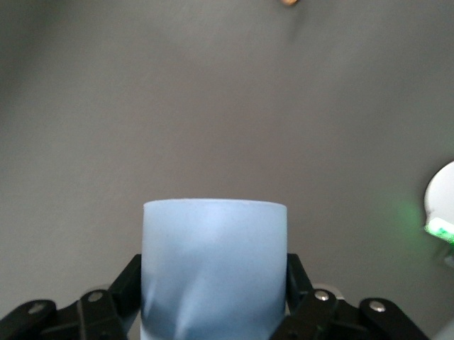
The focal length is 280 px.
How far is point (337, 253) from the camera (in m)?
0.563
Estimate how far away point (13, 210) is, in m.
0.530
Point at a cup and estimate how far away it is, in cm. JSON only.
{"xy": [215, 253], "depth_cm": 11.4}
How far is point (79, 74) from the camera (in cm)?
48.1
